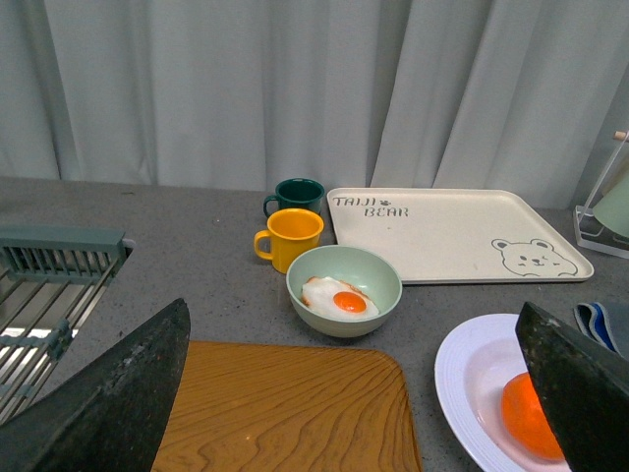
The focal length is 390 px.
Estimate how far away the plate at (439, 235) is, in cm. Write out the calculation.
True span ~ 38.2 cm
Edge pixels: (336, 236), (561, 236)
Span in pixels = 561 - 336 = 225 px
Depth = focal length * true span / span in pixels = 390 * 38.2 / 225 = 66.2 cm
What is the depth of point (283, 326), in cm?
46.4
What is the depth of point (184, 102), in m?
0.656
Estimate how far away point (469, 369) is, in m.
0.401
